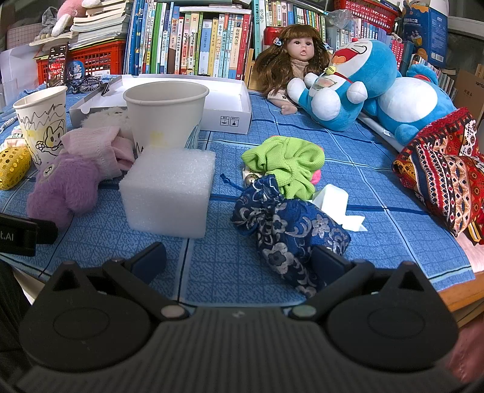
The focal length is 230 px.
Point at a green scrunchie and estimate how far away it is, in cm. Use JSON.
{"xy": [284, 163], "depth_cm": 18.8}
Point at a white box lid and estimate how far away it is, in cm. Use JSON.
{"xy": [230, 100], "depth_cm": 44.1}
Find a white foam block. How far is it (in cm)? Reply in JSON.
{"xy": [172, 187], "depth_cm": 14.2}
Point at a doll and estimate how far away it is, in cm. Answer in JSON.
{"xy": [299, 60], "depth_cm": 46.3}
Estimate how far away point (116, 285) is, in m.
0.069
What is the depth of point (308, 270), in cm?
13.7
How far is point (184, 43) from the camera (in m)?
0.535
